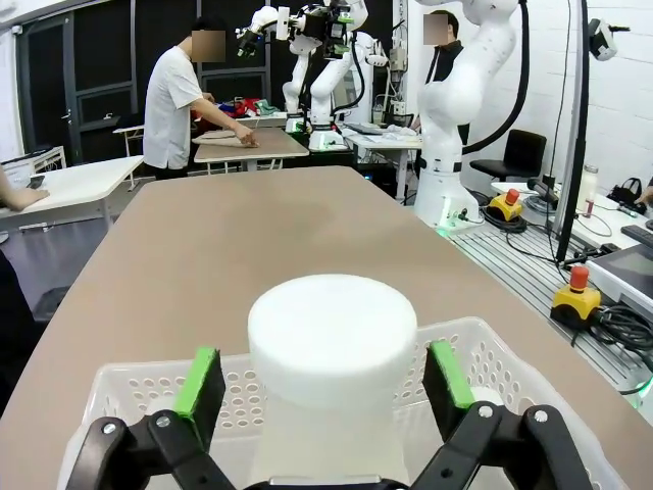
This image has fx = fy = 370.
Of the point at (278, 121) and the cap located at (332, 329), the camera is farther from the point at (278, 121).
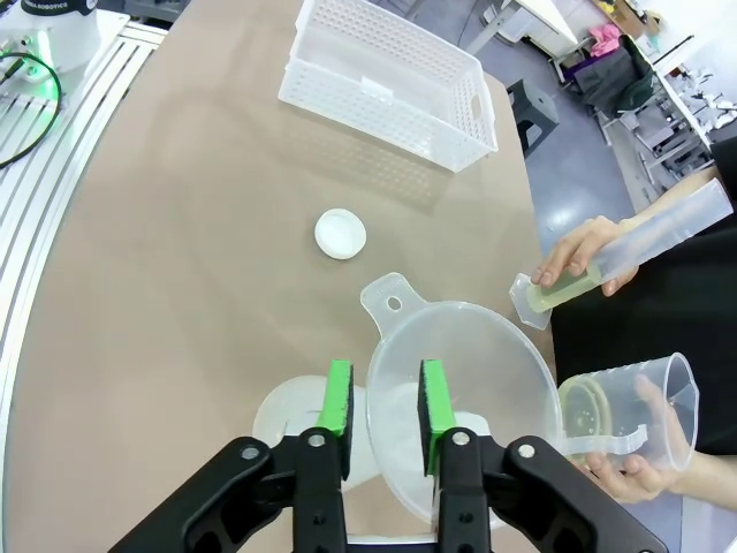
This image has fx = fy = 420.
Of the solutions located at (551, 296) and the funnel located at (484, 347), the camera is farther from the solutions.
